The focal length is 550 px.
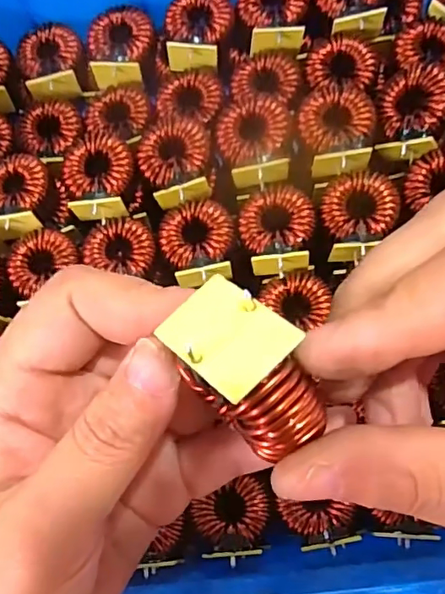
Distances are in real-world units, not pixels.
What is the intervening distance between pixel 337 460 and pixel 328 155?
189mm

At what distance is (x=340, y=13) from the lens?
304 millimetres

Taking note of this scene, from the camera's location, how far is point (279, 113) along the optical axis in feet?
0.906

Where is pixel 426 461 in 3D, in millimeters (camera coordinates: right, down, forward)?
(40, 34, 107)

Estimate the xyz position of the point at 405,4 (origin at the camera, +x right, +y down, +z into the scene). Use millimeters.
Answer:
(95, -148, 322)

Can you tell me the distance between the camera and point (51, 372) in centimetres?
13.5

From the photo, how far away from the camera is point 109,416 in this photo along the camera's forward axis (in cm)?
12.5

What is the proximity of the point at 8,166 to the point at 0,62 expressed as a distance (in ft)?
0.236

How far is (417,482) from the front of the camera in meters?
0.107

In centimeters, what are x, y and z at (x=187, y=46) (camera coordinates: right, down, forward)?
(-1.9, -12.3, 30.2)

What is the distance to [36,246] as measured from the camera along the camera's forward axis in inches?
10.59

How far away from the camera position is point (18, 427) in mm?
130

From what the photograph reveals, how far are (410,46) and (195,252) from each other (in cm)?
15.1

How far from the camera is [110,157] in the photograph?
0.278m

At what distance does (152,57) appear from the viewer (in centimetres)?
32.0
